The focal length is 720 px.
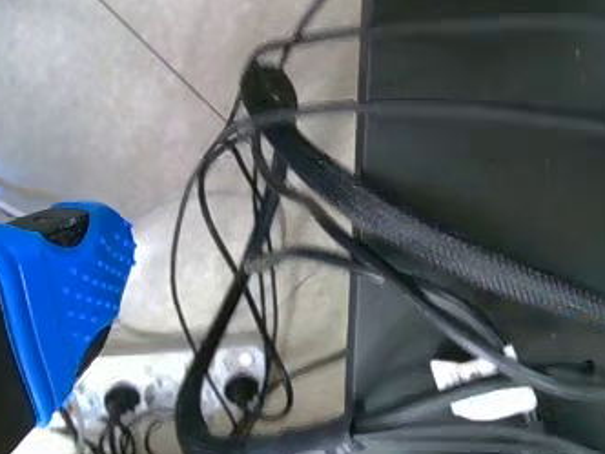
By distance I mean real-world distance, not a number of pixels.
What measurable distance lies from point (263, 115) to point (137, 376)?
0.532 meters

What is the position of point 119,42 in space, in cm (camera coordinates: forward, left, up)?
(71.4, 17.9, 18.2)

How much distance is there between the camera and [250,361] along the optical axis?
0.760 meters

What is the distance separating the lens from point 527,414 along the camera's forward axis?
0.948 ft

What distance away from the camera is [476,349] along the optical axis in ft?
0.842

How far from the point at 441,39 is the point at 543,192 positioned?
76 mm

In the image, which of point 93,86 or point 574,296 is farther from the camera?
point 93,86

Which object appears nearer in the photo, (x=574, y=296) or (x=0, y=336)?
(x=0, y=336)

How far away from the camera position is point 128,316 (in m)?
0.767

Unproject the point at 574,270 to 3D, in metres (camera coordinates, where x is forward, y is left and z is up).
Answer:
(0.298, -0.116, -0.019)

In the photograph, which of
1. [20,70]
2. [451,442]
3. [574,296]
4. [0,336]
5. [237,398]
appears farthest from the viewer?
[237,398]

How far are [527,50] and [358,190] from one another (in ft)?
0.288

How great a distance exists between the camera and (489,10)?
0.897 ft

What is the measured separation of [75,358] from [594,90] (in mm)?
245

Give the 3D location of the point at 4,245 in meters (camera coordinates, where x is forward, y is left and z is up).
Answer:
(0.088, 0.035, -0.002)

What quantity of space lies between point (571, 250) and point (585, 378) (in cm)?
5.3

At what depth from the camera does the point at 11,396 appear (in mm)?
91

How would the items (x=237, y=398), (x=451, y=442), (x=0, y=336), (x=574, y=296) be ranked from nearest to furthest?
(x=0, y=336), (x=574, y=296), (x=451, y=442), (x=237, y=398)

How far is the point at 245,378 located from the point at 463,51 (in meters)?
0.552

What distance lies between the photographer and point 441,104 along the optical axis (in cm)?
27.6

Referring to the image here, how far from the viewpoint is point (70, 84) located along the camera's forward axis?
28.31 inches

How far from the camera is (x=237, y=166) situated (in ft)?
2.351

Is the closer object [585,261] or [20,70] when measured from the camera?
[585,261]
